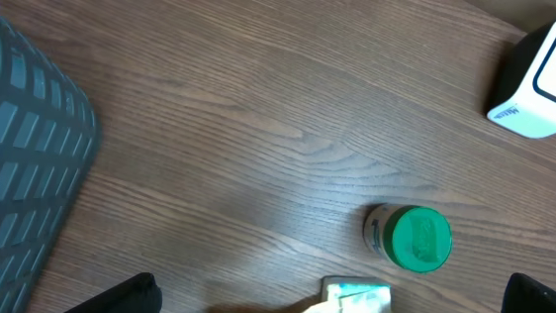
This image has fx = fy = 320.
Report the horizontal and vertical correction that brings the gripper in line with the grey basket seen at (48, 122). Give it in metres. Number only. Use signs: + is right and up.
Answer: [-0.187, 0.010]
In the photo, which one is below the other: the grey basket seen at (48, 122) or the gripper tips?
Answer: The gripper tips.
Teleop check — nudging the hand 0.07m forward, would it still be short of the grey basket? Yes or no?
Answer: Yes.
